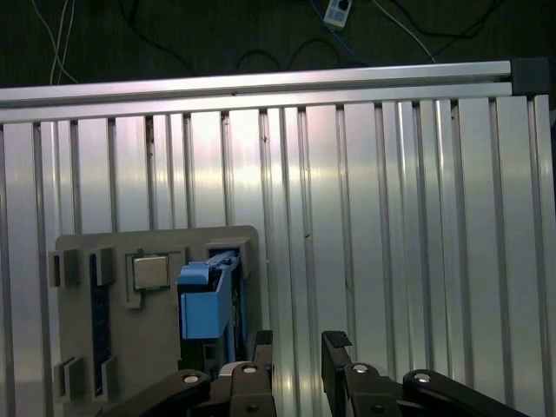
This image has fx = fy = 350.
Depth estimate for the holder near [88, 261], please. In m, please. Roughly is fine. Leave out the unit. 0.35
Looking at this photo, would you say the surface at [392, 400] is nearer to the camera than the surface at [358, 109]? yep
From this vantage point, how far off is the surface at [82, 372] (m)? Roughly is fine. Leave out the unit. 0.34
Tell me the distance from the viewpoint to the surface at [115, 284]. In m, please. Roughly is fine. Leave out the unit. 0.35
Has the surface at [413, 142] got more than 0.7 metres of space between it and the camera? nope
Depth estimate for the surface at [75, 294], please. In m, please. Roughly is fine. Leave out the unit. 0.35
